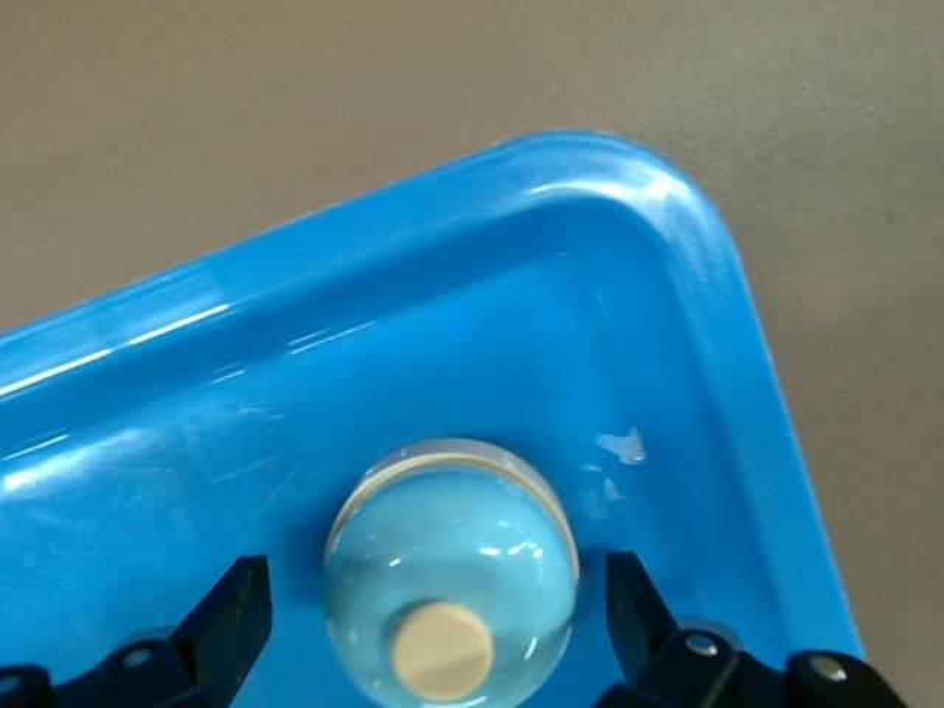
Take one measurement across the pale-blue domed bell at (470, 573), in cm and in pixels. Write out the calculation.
Actual span: about 5.7 cm
Edge pixels: (325, 573), (578, 573)
Span in pixels = 578 - 325 = 253 px
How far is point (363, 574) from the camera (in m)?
0.12
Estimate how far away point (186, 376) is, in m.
0.14
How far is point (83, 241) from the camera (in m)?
0.15
